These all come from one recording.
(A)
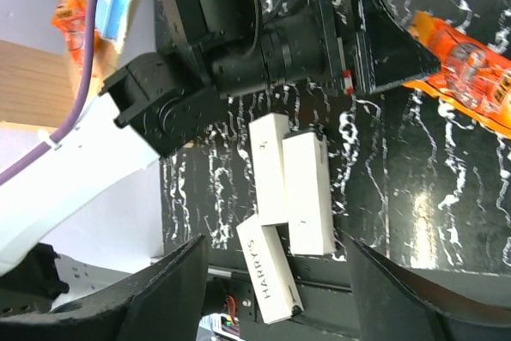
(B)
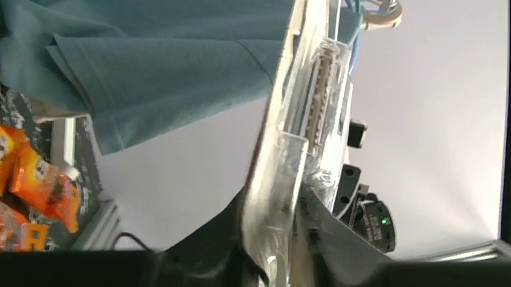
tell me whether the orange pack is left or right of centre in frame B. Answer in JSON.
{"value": "left"}

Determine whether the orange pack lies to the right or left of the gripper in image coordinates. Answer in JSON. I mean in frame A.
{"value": "right"}

